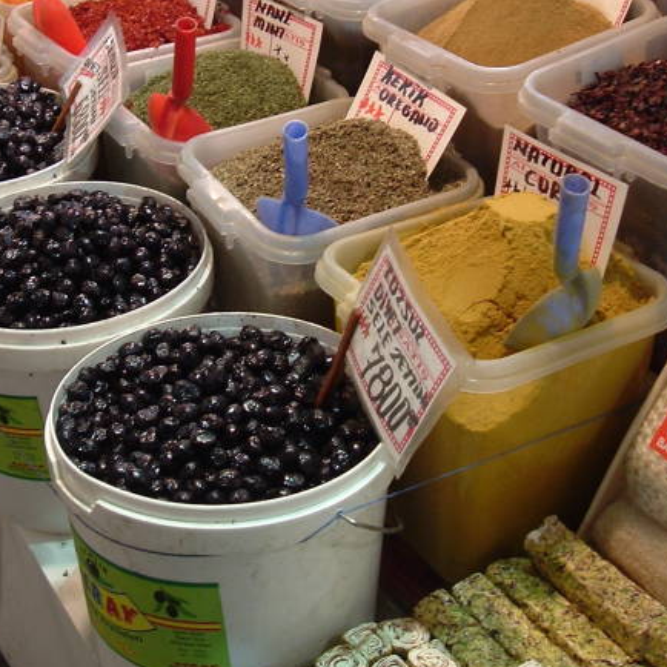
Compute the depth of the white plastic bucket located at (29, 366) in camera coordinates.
About 4.7 feet
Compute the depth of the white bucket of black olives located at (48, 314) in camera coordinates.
About 4.8 feet
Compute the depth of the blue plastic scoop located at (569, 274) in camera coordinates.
About 4.2 feet
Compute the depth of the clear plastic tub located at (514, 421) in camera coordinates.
About 4.3 feet
